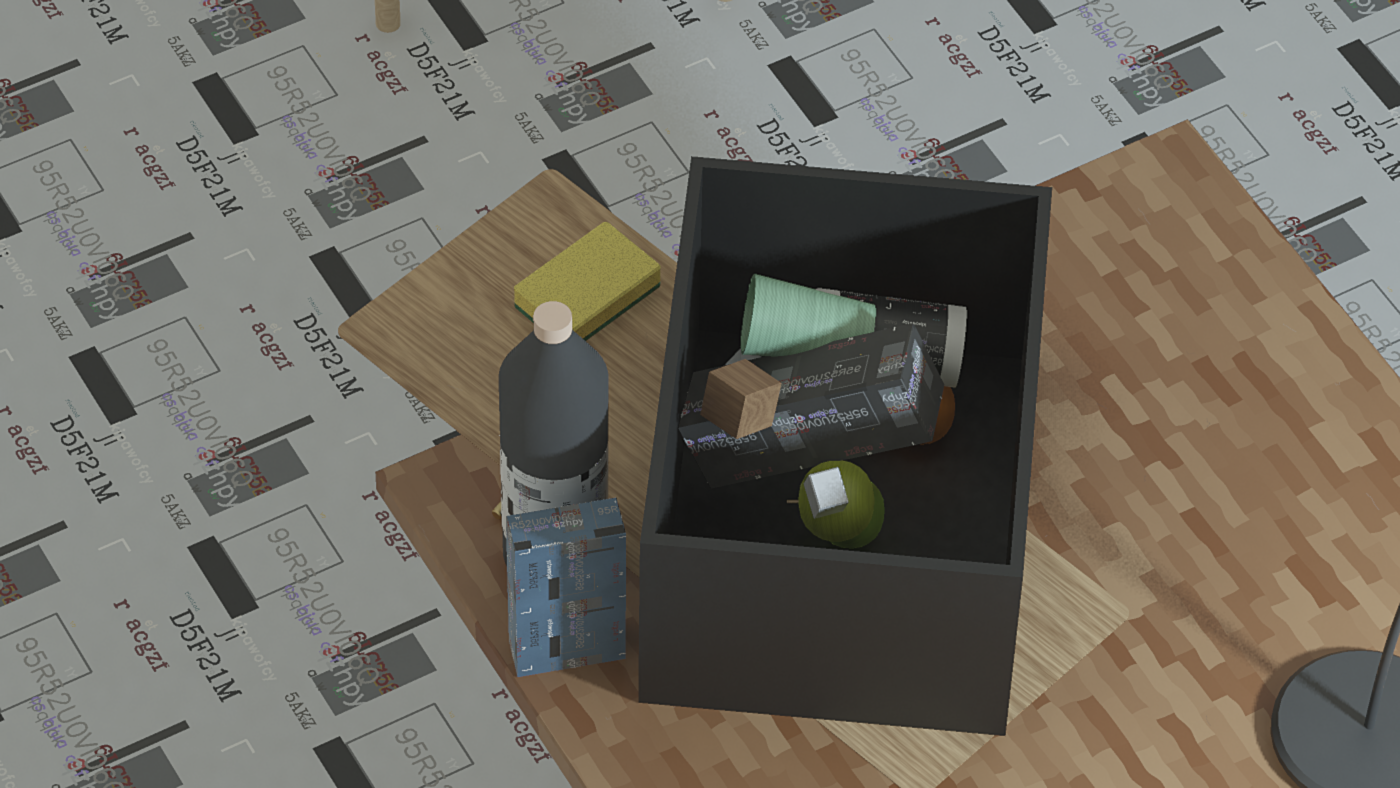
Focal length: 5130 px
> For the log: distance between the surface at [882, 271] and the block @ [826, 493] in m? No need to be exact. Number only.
0.3
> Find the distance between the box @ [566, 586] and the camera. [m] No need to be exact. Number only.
4.1
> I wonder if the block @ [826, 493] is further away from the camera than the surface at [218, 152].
No
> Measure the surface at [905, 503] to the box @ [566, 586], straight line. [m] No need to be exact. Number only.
0.3
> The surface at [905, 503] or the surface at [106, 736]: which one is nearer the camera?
surface at [905, 503]
